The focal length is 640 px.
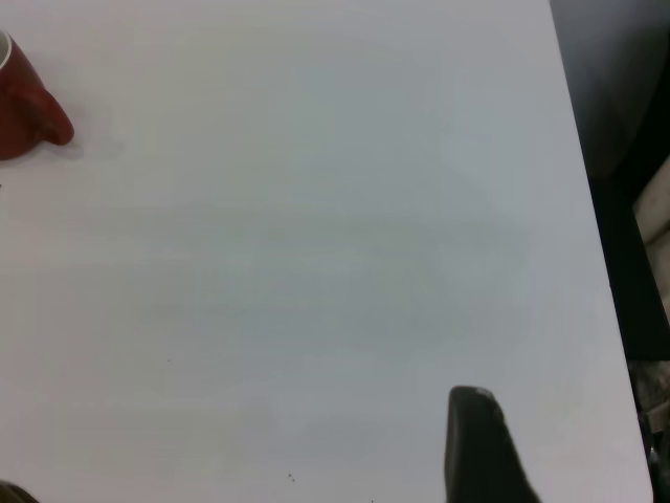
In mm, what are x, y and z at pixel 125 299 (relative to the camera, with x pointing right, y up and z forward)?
(-162, -34, 508)

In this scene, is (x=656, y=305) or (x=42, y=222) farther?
(x=656, y=305)

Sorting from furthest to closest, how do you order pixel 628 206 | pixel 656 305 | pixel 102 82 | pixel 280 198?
pixel 628 206 → pixel 656 305 → pixel 102 82 → pixel 280 198

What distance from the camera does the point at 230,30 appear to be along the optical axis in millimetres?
654

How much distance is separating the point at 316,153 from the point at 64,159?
0.224 meters

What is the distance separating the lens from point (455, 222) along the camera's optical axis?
55.3 cm

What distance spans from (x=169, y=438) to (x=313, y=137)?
293 mm

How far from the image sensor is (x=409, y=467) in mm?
452

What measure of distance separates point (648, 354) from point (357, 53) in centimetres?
60.7

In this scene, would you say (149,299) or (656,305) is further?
(656,305)

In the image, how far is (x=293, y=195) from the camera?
56.1 cm

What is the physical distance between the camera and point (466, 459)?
0.098 meters

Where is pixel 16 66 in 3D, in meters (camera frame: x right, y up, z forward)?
(-0.247, 0.151, 0.508)

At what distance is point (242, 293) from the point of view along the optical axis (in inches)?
20.20

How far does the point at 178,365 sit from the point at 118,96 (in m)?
0.278

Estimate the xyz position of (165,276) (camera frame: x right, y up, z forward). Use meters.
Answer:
(-0.133, -0.016, 0.519)

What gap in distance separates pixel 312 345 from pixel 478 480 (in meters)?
0.405

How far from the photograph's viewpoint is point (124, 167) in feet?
1.865

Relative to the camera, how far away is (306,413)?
469mm

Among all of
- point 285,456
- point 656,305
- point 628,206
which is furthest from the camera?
point 628,206

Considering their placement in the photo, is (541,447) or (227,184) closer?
(541,447)

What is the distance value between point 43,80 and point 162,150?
0.478ft

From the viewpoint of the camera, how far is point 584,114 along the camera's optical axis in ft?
3.970
